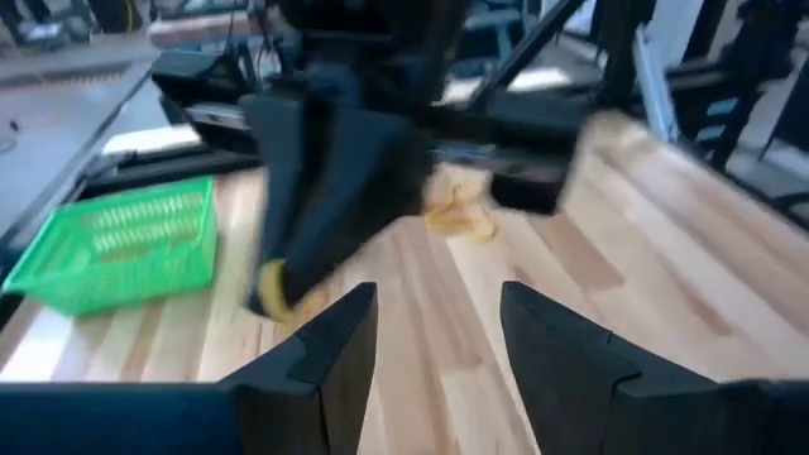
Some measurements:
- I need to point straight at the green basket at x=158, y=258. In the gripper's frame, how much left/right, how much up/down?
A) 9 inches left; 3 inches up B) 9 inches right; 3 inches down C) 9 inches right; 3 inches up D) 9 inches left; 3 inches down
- D) 9 inches left; 3 inches down
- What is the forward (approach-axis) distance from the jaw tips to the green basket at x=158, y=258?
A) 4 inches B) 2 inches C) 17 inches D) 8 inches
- D) 8 inches
